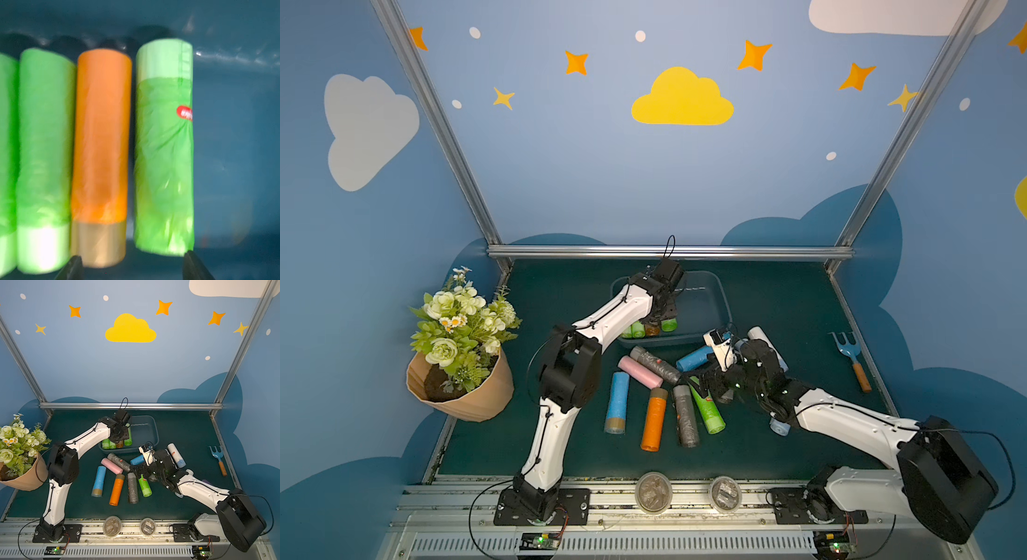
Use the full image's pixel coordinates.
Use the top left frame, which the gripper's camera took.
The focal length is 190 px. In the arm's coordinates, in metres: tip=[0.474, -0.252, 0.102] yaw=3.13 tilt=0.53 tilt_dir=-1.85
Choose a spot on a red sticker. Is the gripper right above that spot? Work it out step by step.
Red sticker: at (184, 112)
Going straight down, the gripper lands at: (121, 226)
Gap right in the image ≈ 0.046 m
Gap up in the image ≈ 0.079 m
Image right, in the arm's axes = (cos(yaw), sin(yaw)) = (cos(3.13), sin(3.13)) = (-1.000, 0.012)
Image up, in the arm's axes = (-sin(yaw), cos(yaw)) = (-0.012, -1.000)
Move = gap right × image right + gap up × image up = 0.046 × (-1.000, 0.012) + 0.079 × (-0.012, -1.000) = (-0.047, -0.078) m
Target = tip + move = (0.474, -0.252) + (-0.047, -0.078) = (0.427, -0.330) m
Length of the move = √((-0.047)² + (-0.078)²) = 0.091 m
Lined up (within 0.02 m)? 0.091 ≥ 0.02, so no
